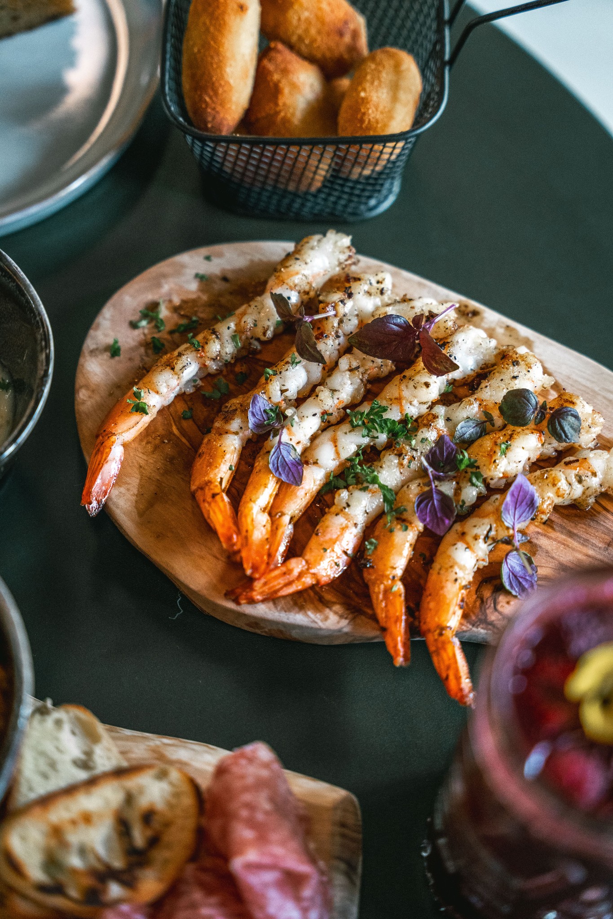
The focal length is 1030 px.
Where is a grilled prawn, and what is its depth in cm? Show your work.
Location: (208, 356)
Edge pixels: (81, 500), (346, 235)
Span in pixels = sqrt((346 - 81)^2 + (500 - 235)^2) = 375 px
True span ≈ 13.6 cm
Depth = focal length * true span / span in pixels = 1030 * 13.6 / 375 = 37.4 cm
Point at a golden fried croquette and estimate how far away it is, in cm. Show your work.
Location: (289, 97)
Edge pixels: (263, 50), (312, 136)
Span in pixels = sqrt((312 - 263)^2 + (136 - 50)^2) = 99 px
True span ≈ 3.9 cm
Depth = focal length * true span / span in pixels = 1030 * 3.9 / 99 = 40.6 cm
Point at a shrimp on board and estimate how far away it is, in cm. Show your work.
Location: (386, 482)
Edge pixels: (256, 597), (529, 352)
Span in pixels = sqrt((529 - 256)^2 + (597 - 352)^2) = 367 px
True span ≈ 12.3 cm
Depth = focal length * true span / span in pixels = 1030 * 12.3 / 367 = 34.5 cm
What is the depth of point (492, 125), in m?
0.488
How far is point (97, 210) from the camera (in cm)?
43.8
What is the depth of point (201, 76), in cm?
39.6
